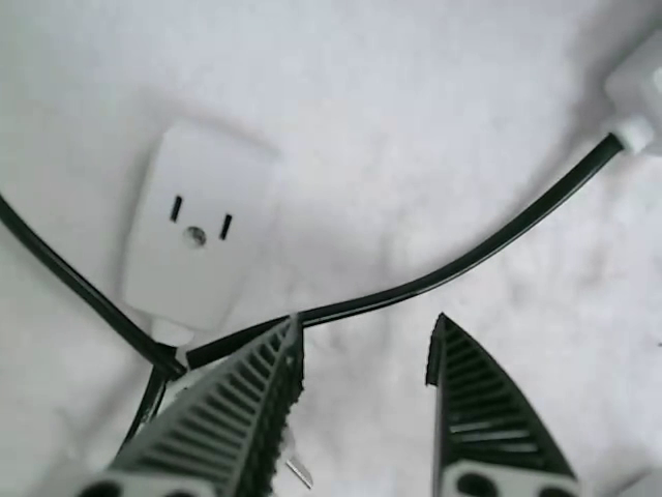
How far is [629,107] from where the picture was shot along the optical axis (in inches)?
4.58

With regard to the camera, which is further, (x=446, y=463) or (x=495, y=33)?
(x=495, y=33)

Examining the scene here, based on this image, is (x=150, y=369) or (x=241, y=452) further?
(x=150, y=369)

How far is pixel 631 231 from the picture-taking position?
126 millimetres

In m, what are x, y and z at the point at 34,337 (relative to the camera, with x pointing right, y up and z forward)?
(-0.080, -0.026, 0.131)

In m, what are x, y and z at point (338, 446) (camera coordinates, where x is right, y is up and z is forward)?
(0.005, -0.062, 0.143)

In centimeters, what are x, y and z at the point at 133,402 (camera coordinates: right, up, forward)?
(-5.5, -4.6, 13.8)

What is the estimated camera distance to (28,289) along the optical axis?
0.417ft

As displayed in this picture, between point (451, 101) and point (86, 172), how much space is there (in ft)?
0.31

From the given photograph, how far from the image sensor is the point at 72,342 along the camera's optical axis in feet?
0.43

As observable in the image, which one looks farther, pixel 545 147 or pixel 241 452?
pixel 545 147

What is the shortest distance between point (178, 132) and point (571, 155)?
9.9 centimetres

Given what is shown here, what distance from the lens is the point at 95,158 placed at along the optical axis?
0.394 ft

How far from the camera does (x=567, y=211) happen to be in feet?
0.41

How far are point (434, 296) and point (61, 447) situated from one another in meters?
0.12

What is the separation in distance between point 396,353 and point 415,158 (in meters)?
0.06

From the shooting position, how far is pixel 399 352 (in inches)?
5.33

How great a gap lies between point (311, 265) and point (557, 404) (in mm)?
85

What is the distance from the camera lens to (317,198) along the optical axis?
12.4cm

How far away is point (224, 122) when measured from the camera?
4.66 inches

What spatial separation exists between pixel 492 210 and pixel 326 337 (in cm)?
5.7
